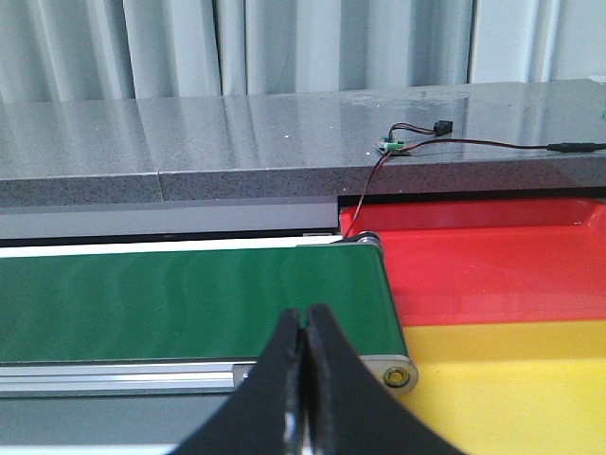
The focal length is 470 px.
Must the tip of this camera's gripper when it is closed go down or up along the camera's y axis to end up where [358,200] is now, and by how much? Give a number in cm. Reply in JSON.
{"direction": "up", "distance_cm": 5.2}

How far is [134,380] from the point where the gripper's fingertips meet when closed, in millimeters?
223

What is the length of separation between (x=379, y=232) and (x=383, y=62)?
2.408 feet

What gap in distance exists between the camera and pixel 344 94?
1055mm

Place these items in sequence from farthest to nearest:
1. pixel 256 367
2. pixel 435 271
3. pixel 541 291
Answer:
pixel 435 271
pixel 541 291
pixel 256 367

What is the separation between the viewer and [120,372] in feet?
0.977

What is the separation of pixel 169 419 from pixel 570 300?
368 mm

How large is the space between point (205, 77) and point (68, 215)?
2.201 feet

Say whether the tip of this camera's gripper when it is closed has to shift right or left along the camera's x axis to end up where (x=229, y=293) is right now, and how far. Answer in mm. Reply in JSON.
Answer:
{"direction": "left", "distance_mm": 58}

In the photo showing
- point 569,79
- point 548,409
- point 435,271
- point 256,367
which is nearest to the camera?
point 256,367

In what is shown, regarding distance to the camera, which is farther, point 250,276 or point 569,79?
point 569,79

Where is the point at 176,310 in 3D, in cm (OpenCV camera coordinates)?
(-9.1, 7.0, 34.7)

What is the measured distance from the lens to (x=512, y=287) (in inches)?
18.28

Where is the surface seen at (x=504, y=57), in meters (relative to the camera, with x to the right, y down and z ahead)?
(0.479, -0.373, 1.102)

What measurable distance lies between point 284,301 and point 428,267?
219 mm

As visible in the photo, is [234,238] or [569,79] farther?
[569,79]

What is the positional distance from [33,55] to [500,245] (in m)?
1.269

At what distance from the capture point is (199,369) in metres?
0.295

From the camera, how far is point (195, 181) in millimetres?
578

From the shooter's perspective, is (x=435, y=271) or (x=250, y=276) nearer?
(x=250, y=276)

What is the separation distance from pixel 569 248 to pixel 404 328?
0.895 ft

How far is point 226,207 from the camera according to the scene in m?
0.606

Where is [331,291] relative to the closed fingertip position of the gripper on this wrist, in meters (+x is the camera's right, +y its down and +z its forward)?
(0.022, 0.026, 0.242)

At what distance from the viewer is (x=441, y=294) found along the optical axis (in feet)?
1.514

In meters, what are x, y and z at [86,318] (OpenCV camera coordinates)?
(-0.157, 0.074, 0.345)

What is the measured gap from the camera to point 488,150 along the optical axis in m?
0.583

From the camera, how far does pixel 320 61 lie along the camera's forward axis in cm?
119.6
